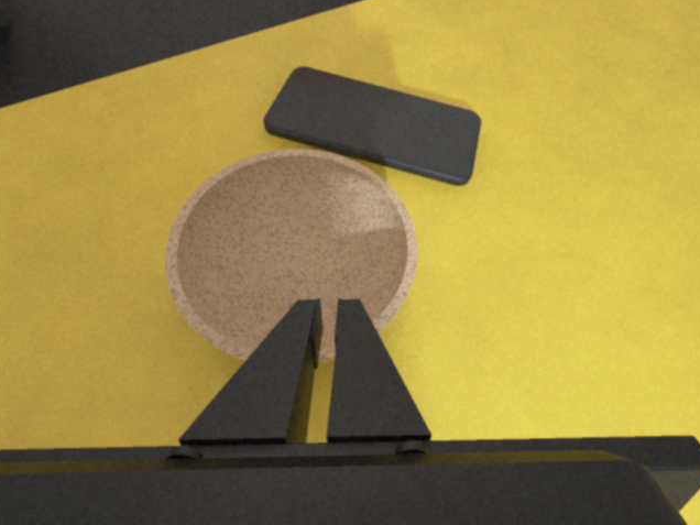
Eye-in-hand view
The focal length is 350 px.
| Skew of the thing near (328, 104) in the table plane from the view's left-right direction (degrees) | 17 |
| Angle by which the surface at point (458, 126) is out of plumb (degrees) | 90 |
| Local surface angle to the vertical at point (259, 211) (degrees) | 56 |
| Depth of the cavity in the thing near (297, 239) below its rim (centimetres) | 3 |
